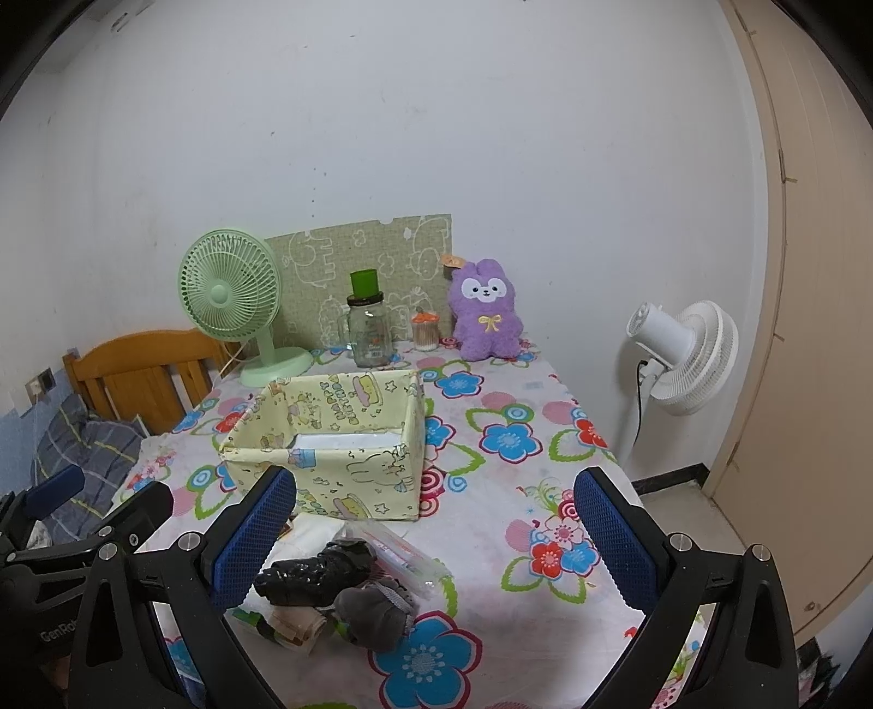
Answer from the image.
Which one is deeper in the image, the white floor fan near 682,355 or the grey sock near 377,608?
The white floor fan
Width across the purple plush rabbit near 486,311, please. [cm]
12.5 centimeters
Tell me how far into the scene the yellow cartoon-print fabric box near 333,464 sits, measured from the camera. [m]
0.278 meters
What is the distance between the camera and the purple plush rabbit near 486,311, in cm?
63.7 centimeters
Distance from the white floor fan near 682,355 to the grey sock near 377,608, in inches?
29.8 inches
